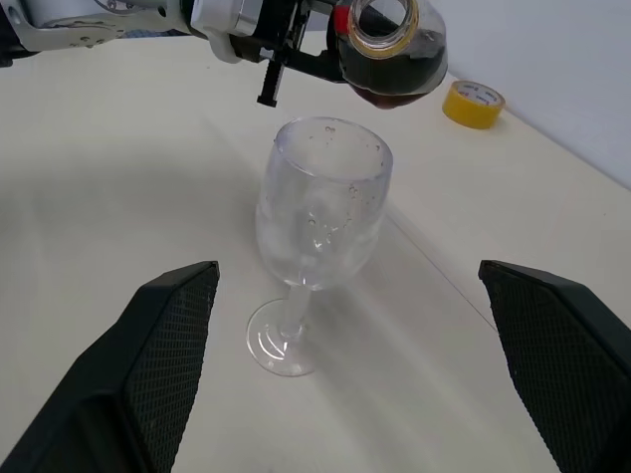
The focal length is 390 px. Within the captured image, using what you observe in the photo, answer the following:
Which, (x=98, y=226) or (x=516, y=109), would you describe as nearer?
(x=98, y=226)

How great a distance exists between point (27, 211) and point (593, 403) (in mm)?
416

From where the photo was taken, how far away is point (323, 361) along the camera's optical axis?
29.7 centimetres

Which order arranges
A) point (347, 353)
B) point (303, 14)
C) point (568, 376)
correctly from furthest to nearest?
point (347, 353)
point (303, 14)
point (568, 376)

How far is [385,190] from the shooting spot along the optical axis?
20.1 centimetres

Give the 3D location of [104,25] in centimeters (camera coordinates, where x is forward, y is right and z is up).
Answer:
(26.3, -14.5, 14.5)

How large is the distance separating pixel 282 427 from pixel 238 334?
0.076m

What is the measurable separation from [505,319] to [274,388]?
217 millimetres

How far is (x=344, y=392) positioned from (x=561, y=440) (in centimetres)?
22.6

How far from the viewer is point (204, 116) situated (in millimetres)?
495

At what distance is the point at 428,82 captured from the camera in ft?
0.679

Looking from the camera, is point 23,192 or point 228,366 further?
point 23,192

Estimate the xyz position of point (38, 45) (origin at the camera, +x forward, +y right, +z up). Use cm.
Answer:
(26.9, -19.4, 13.4)

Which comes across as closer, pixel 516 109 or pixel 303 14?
pixel 303 14

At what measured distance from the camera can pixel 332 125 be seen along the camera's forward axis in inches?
8.02

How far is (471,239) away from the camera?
426mm

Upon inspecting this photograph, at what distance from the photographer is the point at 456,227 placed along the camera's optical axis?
0.434 meters

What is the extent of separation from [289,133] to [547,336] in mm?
153

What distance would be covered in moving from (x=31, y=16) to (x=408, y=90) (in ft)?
0.824

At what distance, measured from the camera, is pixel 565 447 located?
70 millimetres

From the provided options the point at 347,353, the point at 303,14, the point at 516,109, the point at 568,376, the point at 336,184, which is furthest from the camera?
the point at 516,109

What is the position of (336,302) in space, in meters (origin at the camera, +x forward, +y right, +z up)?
(0.338, 0.018, -0.056)

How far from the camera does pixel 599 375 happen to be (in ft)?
0.208
